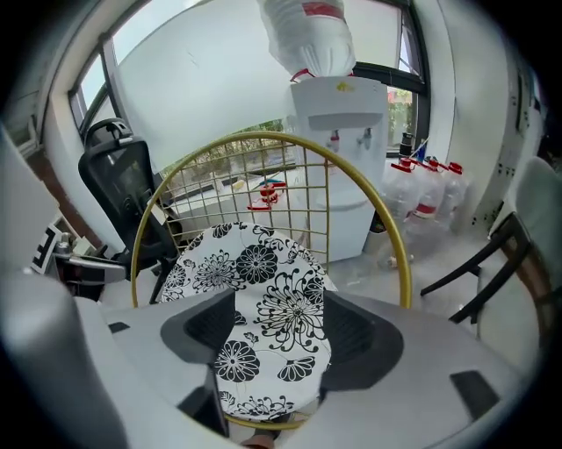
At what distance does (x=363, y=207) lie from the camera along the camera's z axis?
0.481 m

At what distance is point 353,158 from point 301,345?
495 mm

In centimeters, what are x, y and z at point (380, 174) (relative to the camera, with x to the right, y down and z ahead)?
(37.5, -19.3, 39.6)

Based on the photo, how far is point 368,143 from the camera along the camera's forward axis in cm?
32.2

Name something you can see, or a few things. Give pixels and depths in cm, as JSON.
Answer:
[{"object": "cushion", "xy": [255, 289], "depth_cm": 24.9}]

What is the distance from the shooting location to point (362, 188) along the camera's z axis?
5.21 inches

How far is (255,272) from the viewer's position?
254 mm

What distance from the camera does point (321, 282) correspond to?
0.212 meters

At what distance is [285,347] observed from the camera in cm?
17.3

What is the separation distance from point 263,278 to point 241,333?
4.76 inches

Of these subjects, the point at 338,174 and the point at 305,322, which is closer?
the point at 305,322

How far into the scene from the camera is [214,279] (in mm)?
278

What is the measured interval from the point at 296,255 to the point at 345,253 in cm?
56.8

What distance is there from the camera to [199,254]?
0.292m

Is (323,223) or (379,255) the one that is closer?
(323,223)

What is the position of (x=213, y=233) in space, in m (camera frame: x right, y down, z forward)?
(-0.144, 0.016, 0.278)

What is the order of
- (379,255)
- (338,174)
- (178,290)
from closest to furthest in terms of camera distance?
(178,290)
(338,174)
(379,255)

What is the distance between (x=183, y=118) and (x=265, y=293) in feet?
4.280
